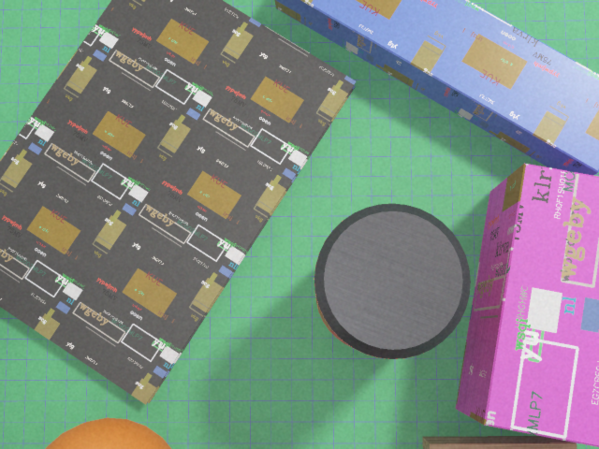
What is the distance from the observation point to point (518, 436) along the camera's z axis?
0.439m

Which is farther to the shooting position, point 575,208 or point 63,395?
point 63,395

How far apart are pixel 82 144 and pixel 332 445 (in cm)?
22.3

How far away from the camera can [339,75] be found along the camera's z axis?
0.461 metres

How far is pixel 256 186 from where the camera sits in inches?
17.86

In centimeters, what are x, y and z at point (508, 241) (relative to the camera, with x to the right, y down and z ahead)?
(10.1, 0.8, 38.4)

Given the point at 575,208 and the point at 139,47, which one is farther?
the point at 139,47

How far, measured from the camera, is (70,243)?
452mm

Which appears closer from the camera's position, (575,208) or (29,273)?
(575,208)

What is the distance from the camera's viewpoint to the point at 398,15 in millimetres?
438

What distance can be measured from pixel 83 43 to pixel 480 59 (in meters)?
0.229

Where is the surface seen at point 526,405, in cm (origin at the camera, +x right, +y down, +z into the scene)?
(10.4, 8.3, 36.6)

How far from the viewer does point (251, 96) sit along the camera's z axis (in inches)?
18.15

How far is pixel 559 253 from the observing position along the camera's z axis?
37.5 cm

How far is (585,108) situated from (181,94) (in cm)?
22.6

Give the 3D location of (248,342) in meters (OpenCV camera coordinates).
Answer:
(-0.029, 0.067, 0.452)

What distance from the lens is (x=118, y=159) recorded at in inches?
18.03

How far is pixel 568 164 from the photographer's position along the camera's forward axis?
0.437m

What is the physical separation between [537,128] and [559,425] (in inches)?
6.19

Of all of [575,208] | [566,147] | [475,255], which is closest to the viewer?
[575,208]

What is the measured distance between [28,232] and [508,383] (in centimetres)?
27.4

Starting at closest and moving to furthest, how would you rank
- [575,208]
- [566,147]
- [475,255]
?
[575,208] < [566,147] < [475,255]

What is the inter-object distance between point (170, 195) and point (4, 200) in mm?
96
